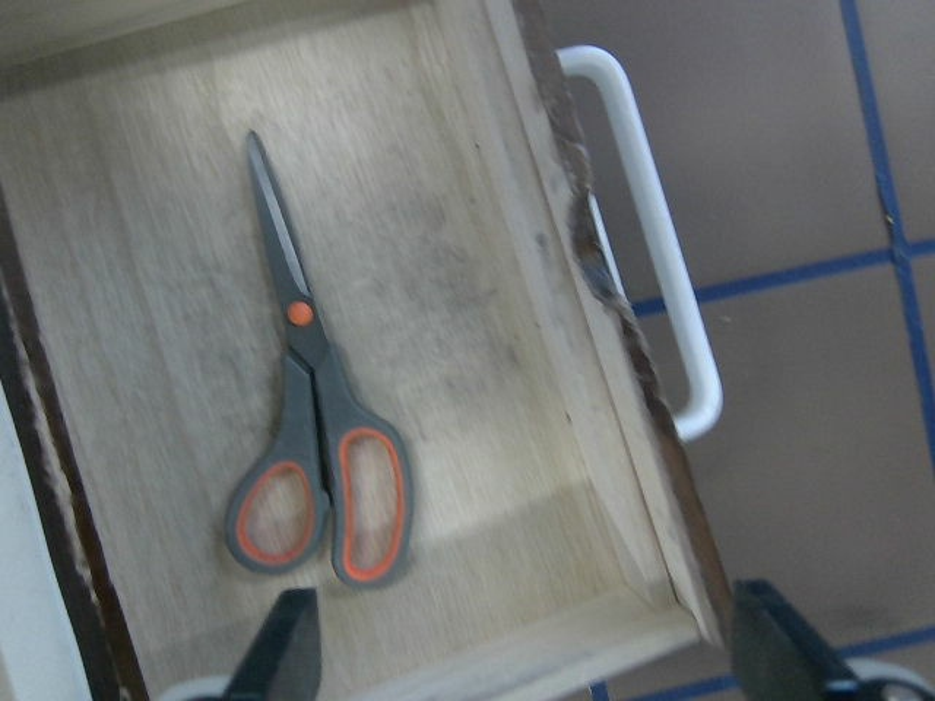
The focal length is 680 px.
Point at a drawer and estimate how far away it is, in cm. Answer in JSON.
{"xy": [417, 124], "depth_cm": 29.9}
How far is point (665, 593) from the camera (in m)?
0.278
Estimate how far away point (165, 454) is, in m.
0.285
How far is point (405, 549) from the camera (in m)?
0.295
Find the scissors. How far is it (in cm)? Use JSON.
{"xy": [323, 419], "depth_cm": 28.8}
